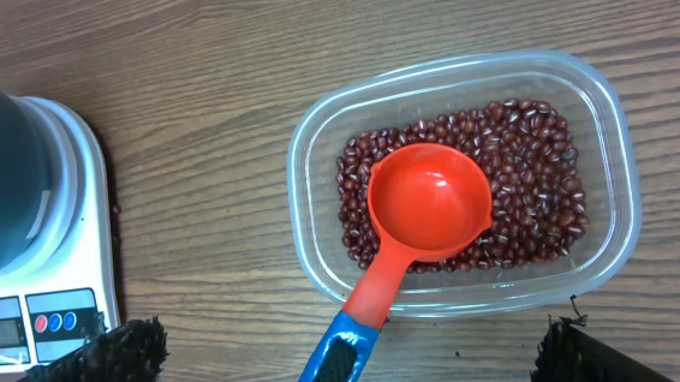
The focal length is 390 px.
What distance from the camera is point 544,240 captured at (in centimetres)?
19.4

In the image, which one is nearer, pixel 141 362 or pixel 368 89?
pixel 141 362

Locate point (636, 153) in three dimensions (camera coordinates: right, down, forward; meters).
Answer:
(0.175, -0.022, 0.222)

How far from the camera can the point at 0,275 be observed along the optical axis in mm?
299

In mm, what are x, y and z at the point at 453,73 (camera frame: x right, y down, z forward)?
(55, -57, 187)

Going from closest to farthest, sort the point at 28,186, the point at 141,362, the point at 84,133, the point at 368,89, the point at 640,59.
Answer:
the point at 141,362
the point at 368,89
the point at 640,59
the point at 28,186
the point at 84,133

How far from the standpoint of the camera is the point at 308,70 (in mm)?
286

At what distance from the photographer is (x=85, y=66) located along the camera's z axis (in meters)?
0.34

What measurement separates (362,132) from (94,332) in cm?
25.4

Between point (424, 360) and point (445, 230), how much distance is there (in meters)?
0.10

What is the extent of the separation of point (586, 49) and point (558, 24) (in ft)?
0.08

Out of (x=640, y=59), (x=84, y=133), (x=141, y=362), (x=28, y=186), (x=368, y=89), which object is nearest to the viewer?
(x=141, y=362)

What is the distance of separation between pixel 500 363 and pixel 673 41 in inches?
8.59

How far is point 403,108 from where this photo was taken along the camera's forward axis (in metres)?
0.21

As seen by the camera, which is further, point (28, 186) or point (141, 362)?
point (28, 186)

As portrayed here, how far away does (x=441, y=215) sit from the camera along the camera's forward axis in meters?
0.21

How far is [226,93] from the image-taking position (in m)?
0.30

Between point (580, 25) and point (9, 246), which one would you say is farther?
point (9, 246)

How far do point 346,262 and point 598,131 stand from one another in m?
0.15

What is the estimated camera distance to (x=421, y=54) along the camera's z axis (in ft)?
0.86

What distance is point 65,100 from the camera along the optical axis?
0.35 m

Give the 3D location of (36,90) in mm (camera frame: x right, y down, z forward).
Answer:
(-271, -90, 358)

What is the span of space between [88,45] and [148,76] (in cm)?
7.2
